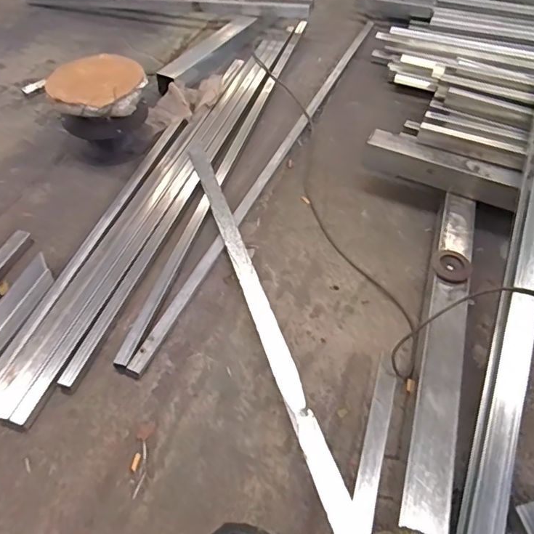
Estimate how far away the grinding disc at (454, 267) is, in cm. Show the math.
Endpoints: (432, 267), (471, 267)
True size: about 9.3 cm
Apparent size = 471 - 432 = 39 px
Focal length: about 490 px
Depth = focal length * true size / apparent size = 490 * 9.3 / 39 = 116.8 cm
